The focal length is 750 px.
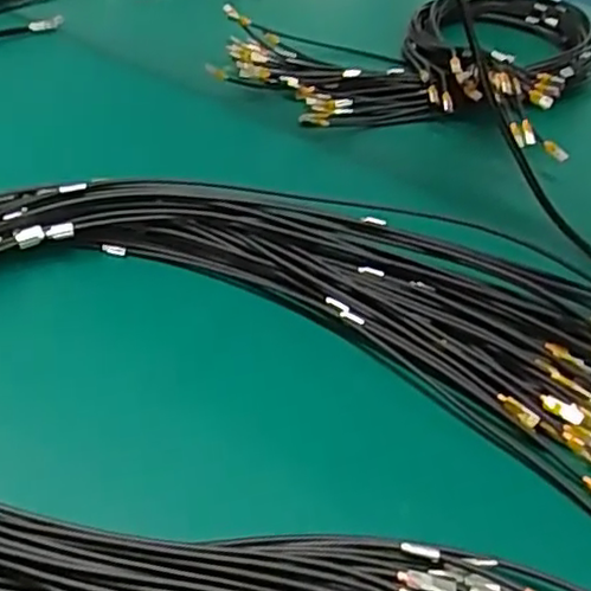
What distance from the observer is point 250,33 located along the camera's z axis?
81.9 centimetres

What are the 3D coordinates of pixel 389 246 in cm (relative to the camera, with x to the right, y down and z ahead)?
(6.1, -3.2, 49.0)

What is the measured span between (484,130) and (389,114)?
91mm

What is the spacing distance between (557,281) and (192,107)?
1.355 ft

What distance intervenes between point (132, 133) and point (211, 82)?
0.11 m

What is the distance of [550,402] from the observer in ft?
1.39

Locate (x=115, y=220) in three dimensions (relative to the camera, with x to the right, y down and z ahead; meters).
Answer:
(-0.123, -0.051, 0.513)

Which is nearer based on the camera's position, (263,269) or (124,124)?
(263,269)

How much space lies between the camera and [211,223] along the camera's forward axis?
511 millimetres

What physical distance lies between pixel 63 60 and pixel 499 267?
53.2 centimetres

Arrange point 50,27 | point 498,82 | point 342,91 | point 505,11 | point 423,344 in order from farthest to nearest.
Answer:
point 505,11
point 50,27
point 342,91
point 498,82
point 423,344

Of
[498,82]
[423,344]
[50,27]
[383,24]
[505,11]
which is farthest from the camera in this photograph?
[383,24]

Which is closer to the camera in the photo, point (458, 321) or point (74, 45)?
point (458, 321)

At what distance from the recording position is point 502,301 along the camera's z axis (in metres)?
0.48

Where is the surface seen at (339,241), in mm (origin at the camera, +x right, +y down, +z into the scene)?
(29, -36, 495)

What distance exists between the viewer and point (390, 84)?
74.2cm

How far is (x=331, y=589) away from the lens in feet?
1.06

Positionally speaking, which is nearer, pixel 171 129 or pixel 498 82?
pixel 498 82

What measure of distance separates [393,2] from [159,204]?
1.19 m

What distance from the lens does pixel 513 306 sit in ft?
1.57

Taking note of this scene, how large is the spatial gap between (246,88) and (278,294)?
1.068 ft

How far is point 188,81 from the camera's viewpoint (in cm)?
76.1

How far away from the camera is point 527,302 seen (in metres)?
0.48
